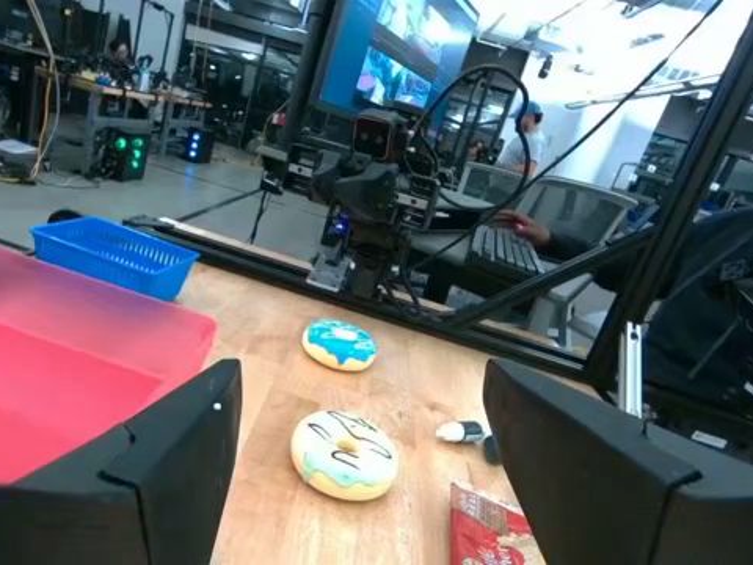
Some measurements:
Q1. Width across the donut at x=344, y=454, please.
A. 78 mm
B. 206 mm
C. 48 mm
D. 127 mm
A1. A.

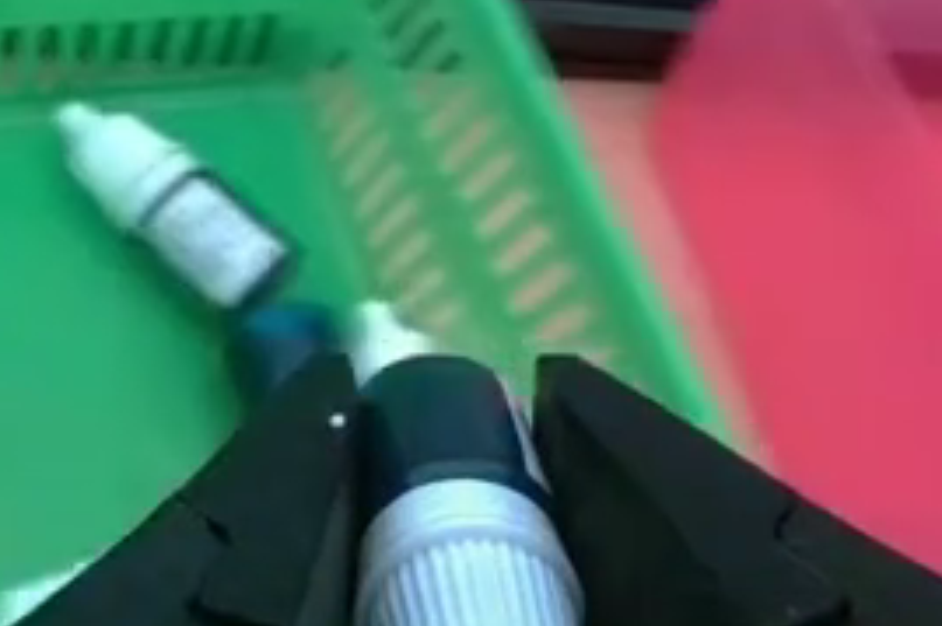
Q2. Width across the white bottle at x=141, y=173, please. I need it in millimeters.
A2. 16 mm

